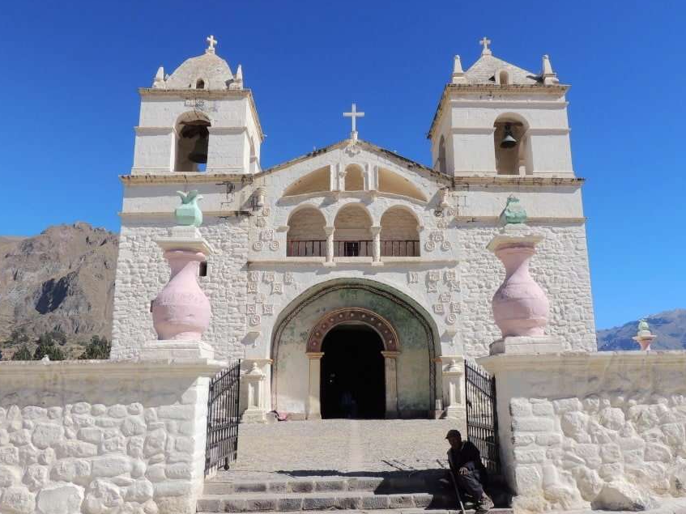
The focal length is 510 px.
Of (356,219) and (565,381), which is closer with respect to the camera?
(565,381)

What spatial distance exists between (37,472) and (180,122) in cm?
1386

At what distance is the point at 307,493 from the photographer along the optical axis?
577 cm

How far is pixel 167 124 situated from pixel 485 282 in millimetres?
11103

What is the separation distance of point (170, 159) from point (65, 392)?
12.0 m

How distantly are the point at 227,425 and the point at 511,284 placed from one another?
13.6 feet

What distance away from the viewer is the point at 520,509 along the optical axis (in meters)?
5.30

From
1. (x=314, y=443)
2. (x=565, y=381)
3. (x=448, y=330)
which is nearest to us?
(x=565, y=381)

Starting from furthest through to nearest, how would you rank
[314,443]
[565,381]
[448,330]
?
[448,330] > [314,443] > [565,381]

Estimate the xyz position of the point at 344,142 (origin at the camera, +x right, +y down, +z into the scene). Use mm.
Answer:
(57, -3640, 16295)

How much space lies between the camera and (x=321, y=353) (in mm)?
15140

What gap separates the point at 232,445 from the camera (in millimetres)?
7191

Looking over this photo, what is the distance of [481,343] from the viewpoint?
14.4 m

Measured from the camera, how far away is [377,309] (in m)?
15.4

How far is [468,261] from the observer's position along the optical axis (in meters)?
15.2

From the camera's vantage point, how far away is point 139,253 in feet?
50.5

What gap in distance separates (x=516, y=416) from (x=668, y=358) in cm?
184

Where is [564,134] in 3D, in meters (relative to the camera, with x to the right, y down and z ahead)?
(7.06, -3.90, 16.27)

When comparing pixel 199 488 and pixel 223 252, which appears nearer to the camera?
pixel 199 488

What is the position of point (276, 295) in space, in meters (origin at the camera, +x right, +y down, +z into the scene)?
(-1.92, 1.10, 14.92)

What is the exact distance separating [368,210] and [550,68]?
8.09 m

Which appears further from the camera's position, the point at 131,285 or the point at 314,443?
the point at 131,285

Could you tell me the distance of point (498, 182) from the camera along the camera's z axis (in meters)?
15.8
